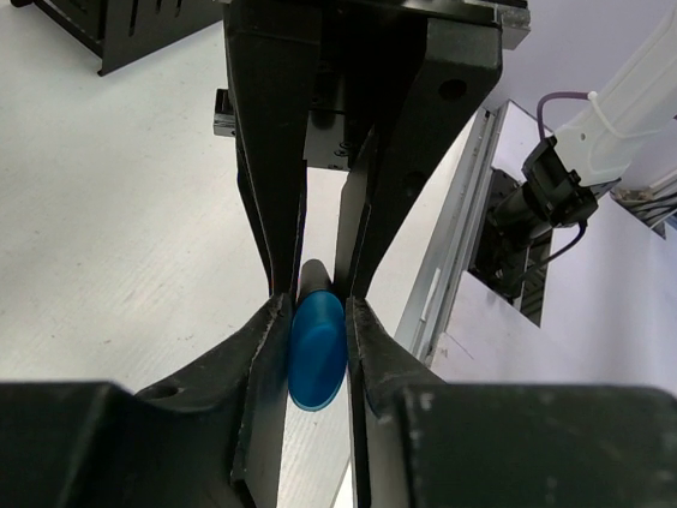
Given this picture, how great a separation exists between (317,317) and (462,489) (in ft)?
0.337

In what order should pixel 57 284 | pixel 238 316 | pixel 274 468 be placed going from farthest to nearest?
pixel 238 316 → pixel 57 284 → pixel 274 468

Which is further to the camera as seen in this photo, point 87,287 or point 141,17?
point 141,17

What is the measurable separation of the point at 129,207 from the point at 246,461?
35.1cm

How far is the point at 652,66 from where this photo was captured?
0.366 m

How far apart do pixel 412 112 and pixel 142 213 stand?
0.326 meters

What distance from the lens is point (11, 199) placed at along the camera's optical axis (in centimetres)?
34.9

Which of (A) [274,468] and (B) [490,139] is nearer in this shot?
(A) [274,468]

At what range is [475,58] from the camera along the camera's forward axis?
0.110 m

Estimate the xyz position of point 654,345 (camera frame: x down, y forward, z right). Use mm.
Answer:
(124, 637, 431)

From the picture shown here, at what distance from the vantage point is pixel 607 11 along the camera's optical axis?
64.4 centimetres

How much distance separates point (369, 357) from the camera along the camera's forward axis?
94 millimetres

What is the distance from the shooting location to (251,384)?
0.088m

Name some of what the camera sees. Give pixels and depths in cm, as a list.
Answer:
- blue cap (318, 352): 12.8 cm

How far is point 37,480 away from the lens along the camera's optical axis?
3.2 centimetres

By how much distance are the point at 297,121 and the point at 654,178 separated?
33.17 inches

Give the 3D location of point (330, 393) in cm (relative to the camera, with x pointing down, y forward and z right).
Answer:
(3.8, 12.9, -0.2)

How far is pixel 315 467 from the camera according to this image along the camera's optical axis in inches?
13.91
